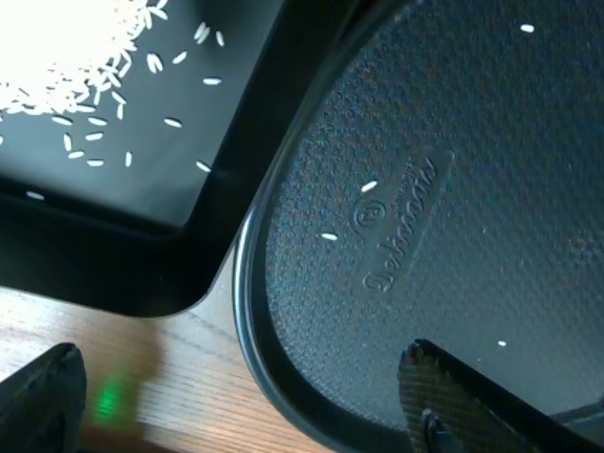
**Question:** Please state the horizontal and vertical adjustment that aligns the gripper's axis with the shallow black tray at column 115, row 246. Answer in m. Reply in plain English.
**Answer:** It's 0.055 m to the left and 0.034 m down.

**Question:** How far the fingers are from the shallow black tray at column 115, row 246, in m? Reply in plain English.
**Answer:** 0.121 m in a straight line.

